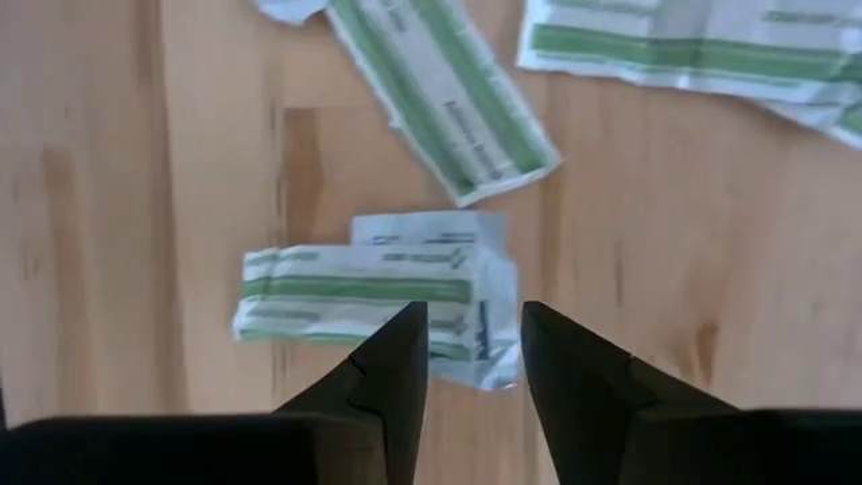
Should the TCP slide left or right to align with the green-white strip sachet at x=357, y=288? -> Looks like left.
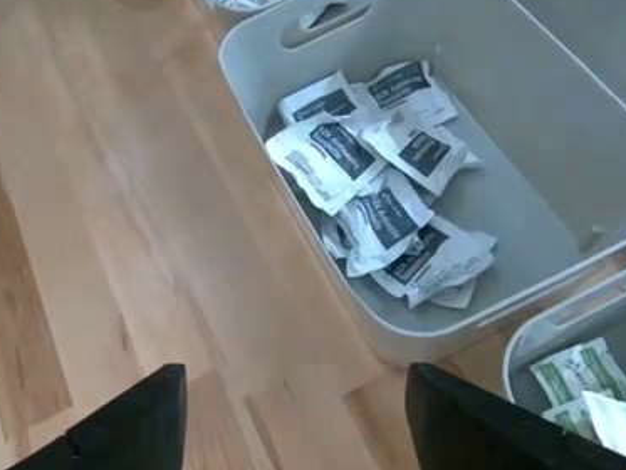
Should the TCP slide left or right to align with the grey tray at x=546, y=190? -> Looks like right.
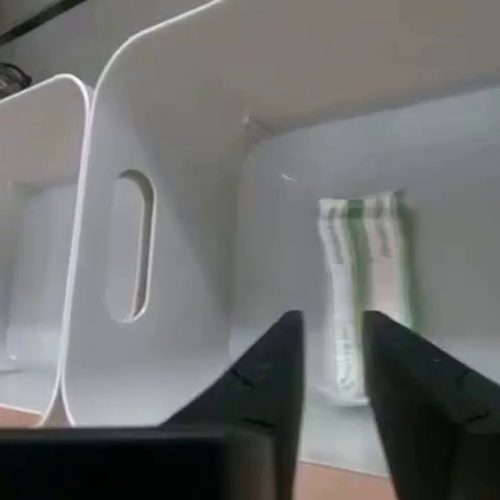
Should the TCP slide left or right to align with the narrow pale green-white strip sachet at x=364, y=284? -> Looks like right.
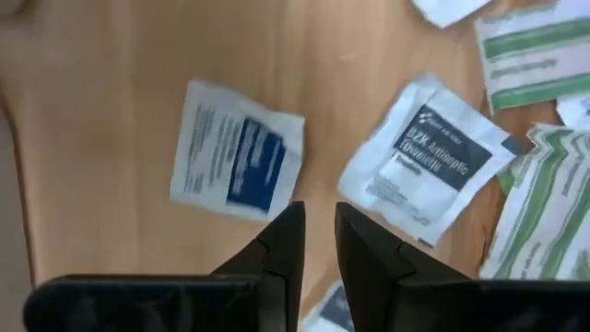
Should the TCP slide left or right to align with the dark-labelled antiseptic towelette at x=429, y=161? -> Looks like right.
